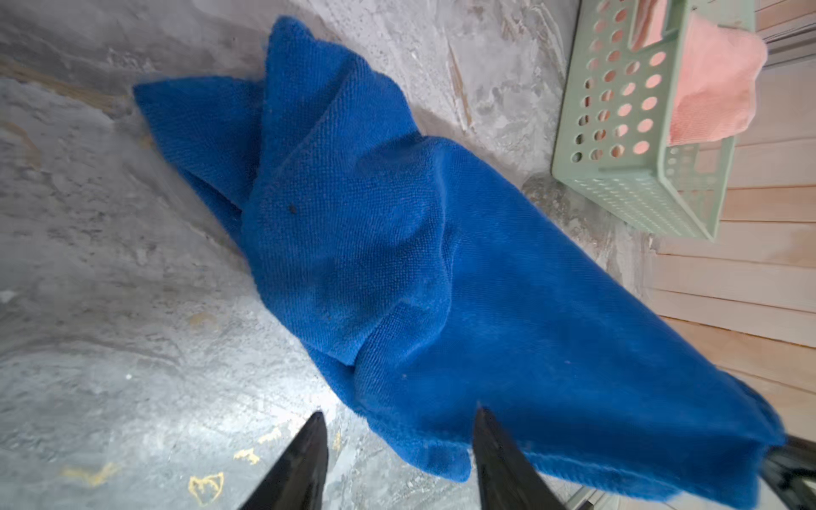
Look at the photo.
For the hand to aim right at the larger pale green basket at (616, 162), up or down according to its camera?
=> up
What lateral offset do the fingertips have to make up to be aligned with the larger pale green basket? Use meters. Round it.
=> 0.17 m right
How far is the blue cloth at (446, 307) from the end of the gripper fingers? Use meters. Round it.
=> about 0.07 m
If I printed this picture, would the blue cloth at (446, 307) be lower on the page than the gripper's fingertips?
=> no
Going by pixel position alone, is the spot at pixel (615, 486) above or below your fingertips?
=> below
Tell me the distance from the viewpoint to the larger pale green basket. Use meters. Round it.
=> about 0.22 m
